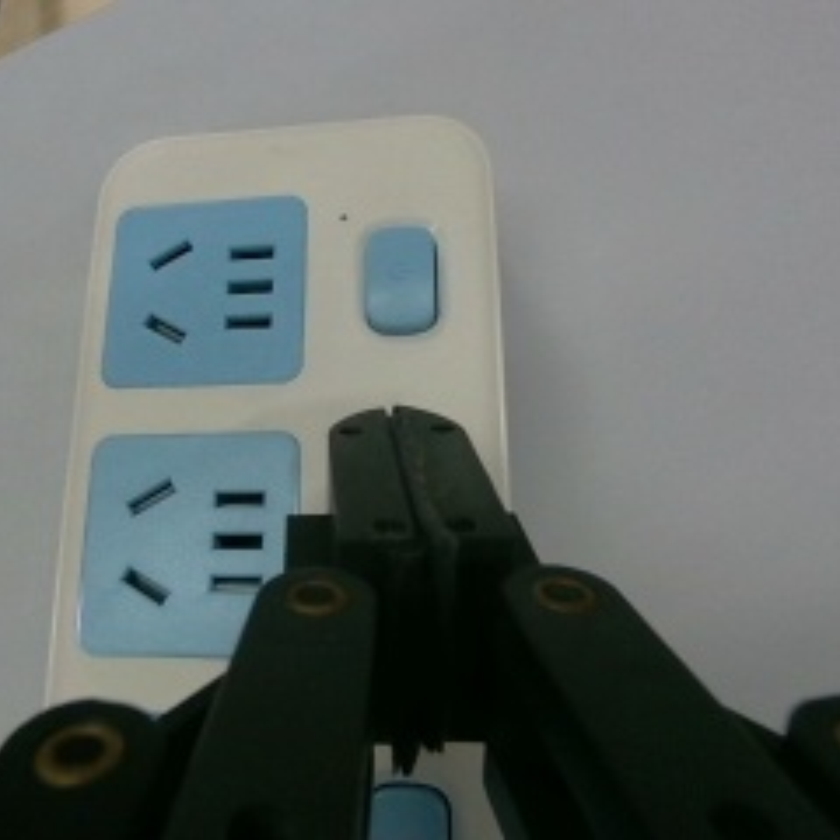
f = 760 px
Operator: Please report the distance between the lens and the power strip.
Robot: 0.13 meters
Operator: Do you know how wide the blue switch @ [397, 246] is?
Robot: 0.01 meters
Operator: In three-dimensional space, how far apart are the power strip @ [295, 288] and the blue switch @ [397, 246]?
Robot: 0.02 meters
